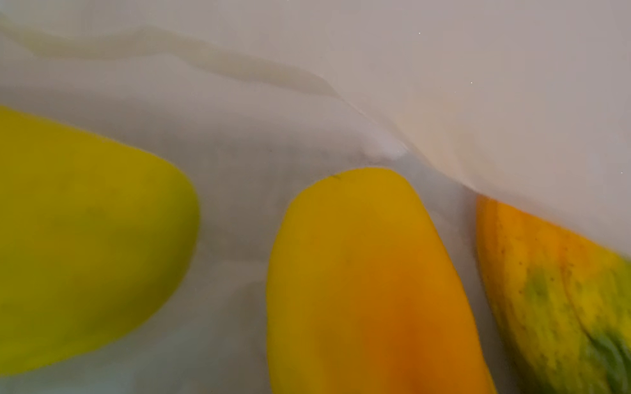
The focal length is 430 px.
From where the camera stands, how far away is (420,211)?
0.115m

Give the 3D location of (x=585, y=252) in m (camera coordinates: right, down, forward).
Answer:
(0.076, 0.015, 0.108)

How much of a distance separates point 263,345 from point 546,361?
7.9cm

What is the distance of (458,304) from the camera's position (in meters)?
0.102

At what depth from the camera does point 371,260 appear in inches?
4.02

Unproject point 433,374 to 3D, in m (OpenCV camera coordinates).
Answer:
(0.026, 0.036, 0.092)

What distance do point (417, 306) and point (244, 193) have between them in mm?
73

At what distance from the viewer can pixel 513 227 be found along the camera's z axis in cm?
11.7

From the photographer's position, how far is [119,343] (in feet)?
0.431

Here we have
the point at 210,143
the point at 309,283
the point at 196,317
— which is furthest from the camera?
the point at 210,143

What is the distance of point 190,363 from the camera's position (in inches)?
5.13

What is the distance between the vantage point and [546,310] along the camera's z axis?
0.105 m

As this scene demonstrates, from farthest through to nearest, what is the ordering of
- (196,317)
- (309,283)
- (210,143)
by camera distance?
1. (210,143)
2. (196,317)
3. (309,283)

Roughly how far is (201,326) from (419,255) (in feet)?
0.218

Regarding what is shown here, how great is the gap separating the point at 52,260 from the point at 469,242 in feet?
0.378

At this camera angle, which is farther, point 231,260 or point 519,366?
point 231,260

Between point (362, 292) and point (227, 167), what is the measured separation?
73mm

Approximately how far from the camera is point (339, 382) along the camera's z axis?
0.090 metres

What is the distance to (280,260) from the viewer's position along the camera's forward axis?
0.101m

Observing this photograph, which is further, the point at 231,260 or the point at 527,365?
the point at 231,260

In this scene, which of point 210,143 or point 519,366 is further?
point 210,143

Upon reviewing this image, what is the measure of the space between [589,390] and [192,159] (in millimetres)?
133

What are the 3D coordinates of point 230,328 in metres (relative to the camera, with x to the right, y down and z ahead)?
(-0.022, 0.035, 0.134)
